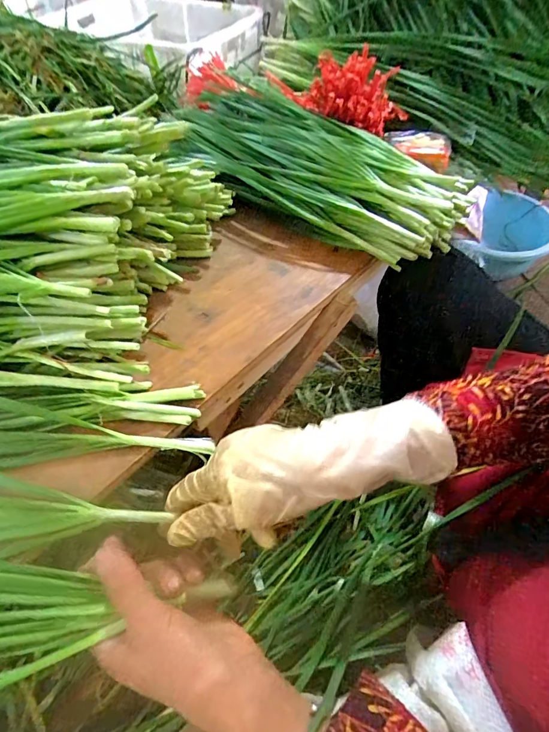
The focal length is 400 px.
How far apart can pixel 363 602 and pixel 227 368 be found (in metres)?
0.32

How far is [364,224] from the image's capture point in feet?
1.36

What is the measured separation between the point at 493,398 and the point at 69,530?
0.30m

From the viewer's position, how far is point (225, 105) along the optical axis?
1.853 feet

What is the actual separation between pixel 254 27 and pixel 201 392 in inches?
65.36

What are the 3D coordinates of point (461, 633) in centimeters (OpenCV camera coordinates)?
(13.6, 19.5, 29.5)

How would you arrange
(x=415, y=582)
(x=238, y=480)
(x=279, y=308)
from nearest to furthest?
(x=238, y=480) < (x=279, y=308) < (x=415, y=582)

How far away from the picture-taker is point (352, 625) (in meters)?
0.45

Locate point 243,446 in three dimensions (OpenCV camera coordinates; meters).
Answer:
(-0.020, 0.053, 0.265)

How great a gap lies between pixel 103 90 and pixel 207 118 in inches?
18.00

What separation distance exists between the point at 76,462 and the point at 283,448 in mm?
159

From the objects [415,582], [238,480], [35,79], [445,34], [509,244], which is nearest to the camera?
[238,480]

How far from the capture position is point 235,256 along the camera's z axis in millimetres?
443

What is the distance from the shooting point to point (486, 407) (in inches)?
10.90

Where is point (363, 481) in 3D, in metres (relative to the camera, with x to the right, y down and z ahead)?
(0.055, 0.072, 0.250)

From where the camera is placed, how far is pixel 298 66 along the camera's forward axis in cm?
66.8

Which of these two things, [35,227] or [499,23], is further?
[499,23]

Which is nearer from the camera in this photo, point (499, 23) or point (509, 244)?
point (499, 23)

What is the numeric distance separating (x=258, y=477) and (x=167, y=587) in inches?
3.41

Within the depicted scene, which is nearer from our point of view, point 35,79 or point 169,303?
point 169,303

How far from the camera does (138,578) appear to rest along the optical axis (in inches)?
9.59

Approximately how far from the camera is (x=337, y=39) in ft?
2.02

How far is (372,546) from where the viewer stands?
45.9 centimetres
